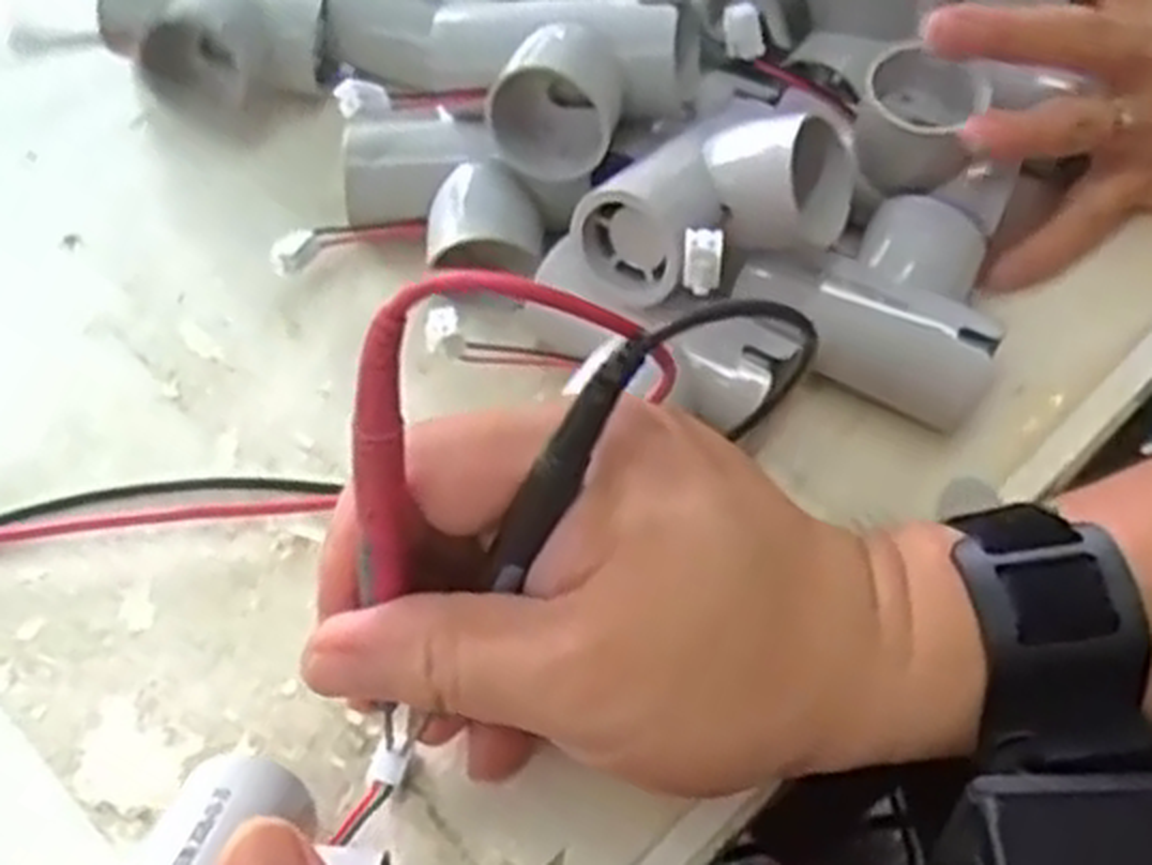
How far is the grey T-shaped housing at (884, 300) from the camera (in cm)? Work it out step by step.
Opposite edges: (749, 259), (991, 380)
Real span ≈ 7.9 cm
Span in the image = sqrt((991 - 749)^2 + (380 - 259)^2) = 271 px
Focal length ≈ 1230 px
Distance = focal length * real span / span in the image = 1230 * 7.9 / 271 = 35.9 cm
